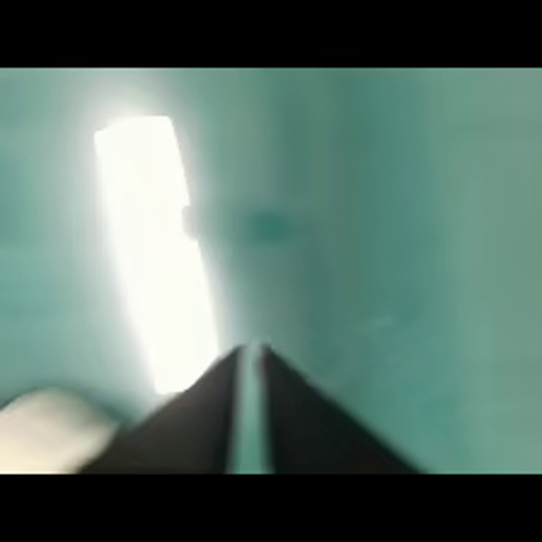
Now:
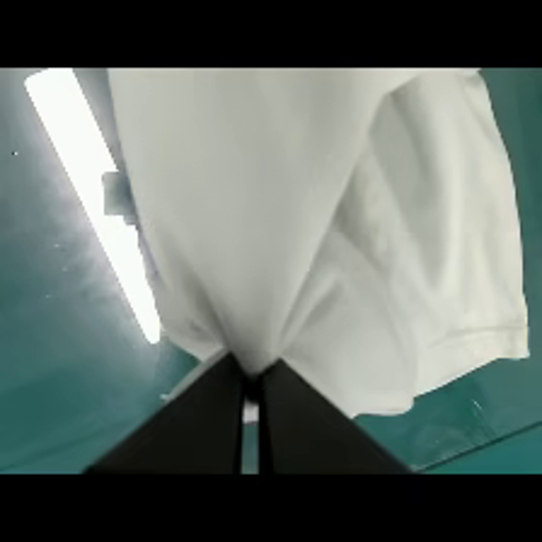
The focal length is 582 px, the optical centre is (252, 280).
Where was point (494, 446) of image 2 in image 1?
out of view
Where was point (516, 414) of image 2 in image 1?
out of view
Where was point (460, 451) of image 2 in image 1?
out of view
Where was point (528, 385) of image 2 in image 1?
out of view
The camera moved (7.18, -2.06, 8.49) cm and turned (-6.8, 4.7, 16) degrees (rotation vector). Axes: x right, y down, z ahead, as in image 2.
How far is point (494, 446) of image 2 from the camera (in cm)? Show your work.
Same point in image 1: out of view, so can't triangulate
Depth ≈ 38.8 cm
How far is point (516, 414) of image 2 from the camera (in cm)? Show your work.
Same point in image 1: out of view, so can't triangulate
Depth ≈ 38.6 cm
